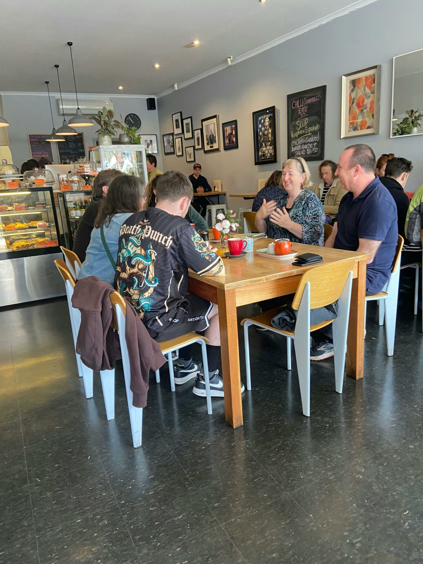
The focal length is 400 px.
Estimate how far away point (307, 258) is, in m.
2.08
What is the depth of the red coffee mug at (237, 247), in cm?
230.1
